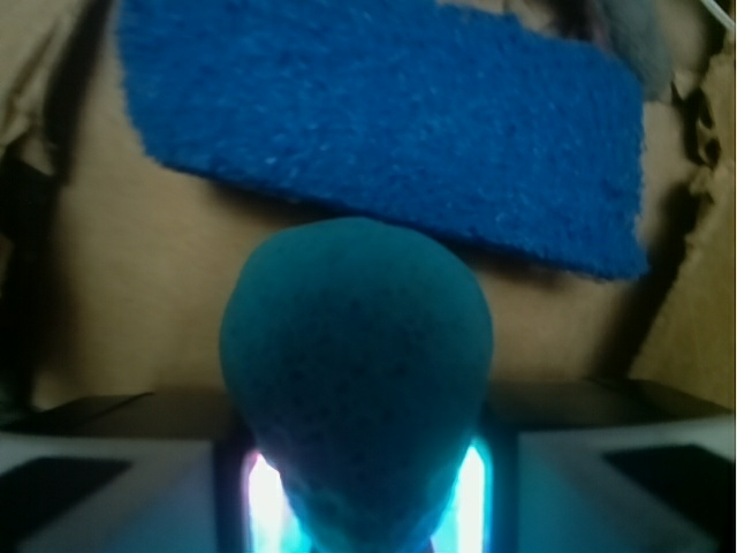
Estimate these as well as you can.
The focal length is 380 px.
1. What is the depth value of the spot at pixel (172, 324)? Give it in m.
0.064
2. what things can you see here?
a blue fuzzy rectangle, a teal spongy thing, a bit of something grey, torn cardboard and gripper jaws
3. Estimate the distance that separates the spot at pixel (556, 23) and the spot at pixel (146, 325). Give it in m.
0.085
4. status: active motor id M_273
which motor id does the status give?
M_273
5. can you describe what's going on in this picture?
a teal, speckled, spongy-looking thing is at the gripper, between its jaws, with a bright glow on either side of it. behind it a flat blue fuzzy rectangle lies on a brown surface that looks like cardboard. the edges are torn and the whole view is a bit dim and blurry.
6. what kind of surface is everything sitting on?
brown, looks like cardboard
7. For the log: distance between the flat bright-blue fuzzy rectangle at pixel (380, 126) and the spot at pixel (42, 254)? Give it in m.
0.060
